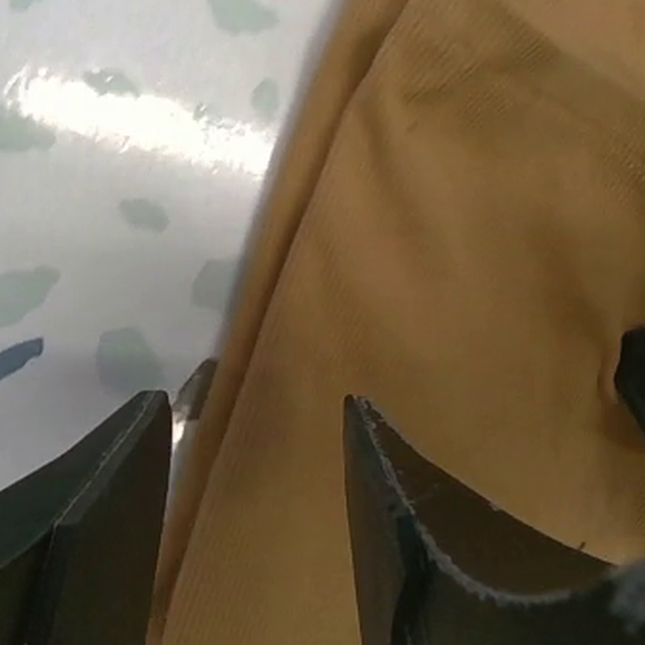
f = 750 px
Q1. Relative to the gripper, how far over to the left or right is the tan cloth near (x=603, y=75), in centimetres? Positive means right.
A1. 8.6

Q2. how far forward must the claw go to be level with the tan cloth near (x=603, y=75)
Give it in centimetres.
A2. 8.2

